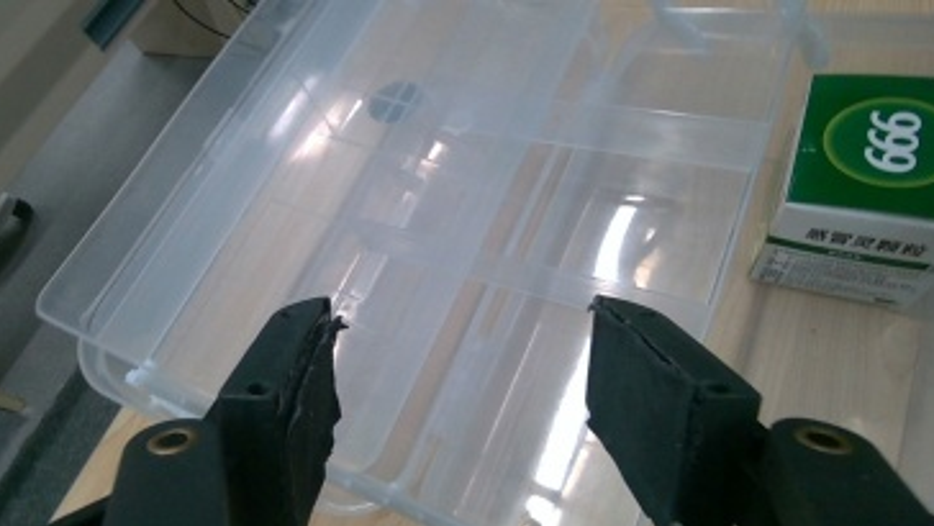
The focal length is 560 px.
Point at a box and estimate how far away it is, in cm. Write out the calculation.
Position in the image: (855, 242)
Edge pixels: (847, 297), (869, 78)
Size in pixels = √((869 − 847)² + (297 − 78)²) = 220 px
Real size ≈ 11.2 cm
Depth = focal length × real size / size in pixels = 560 × 11.2 / 220 = 28.5 cm
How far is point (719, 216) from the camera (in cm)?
35.3
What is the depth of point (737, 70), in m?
0.401
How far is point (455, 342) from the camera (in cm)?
37.4
